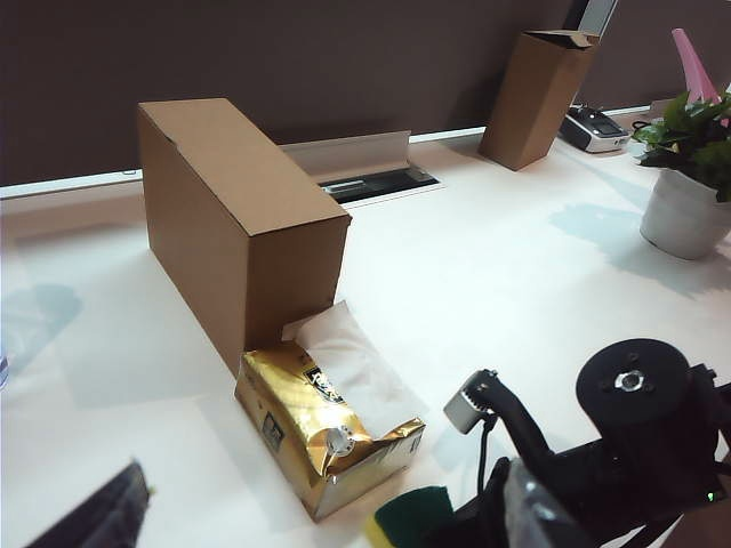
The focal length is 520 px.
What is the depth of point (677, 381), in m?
0.281
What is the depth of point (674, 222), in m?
0.861
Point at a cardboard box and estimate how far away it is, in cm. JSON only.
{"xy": [549, 62], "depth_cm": 92.1}
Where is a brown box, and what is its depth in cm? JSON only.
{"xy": [247, 236], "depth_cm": 37.4}
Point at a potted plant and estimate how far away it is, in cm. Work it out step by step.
Position in the image: (687, 219)
Endpoints: (681, 95), (681, 257)
Span in the image = 257 − 95 = 162 px
Actual span ≈ 26.5 cm
Distance from the camera = focal length × actual span / span in the image = 520 × 26.5 / 162 = 85.1 cm
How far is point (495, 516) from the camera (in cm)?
34.7
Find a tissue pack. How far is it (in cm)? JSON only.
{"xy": [331, 461], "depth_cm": 37.3}
